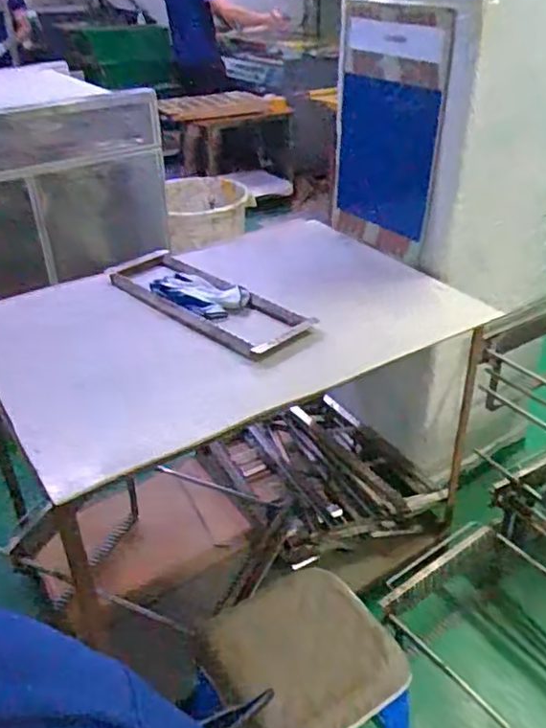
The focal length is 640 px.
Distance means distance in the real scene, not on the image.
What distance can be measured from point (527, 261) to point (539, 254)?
0.125 feet

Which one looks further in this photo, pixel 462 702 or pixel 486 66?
pixel 462 702

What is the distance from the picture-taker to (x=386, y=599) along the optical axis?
1.57m

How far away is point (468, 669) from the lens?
1.55 metres

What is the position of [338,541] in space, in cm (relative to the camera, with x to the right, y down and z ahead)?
(18.1, 48.9, 177.4)

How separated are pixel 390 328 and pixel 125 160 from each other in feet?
4.80

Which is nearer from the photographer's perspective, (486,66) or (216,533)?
(486,66)

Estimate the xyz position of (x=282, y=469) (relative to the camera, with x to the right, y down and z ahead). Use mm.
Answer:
(29, 333, 2026)

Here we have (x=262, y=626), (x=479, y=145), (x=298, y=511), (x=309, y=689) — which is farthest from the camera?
(x=298, y=511)

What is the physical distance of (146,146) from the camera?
7.693 feet

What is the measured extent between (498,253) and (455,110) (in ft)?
1.51

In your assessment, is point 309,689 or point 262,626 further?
point 262,626

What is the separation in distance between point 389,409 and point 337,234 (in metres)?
0.55

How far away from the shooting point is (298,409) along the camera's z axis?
2097mm

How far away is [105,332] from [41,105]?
112.8cm

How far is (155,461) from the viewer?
3.432ft

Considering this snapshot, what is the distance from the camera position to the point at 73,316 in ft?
4.95

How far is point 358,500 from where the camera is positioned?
1.88 metres

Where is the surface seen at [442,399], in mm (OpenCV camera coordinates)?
(484, 103, 1849)

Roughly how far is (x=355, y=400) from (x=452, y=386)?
11.17 inches

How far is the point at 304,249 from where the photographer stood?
1775 millimetres

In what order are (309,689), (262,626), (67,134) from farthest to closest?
(67,134), (262,626), (309,689)

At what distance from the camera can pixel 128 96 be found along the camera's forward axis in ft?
7.13
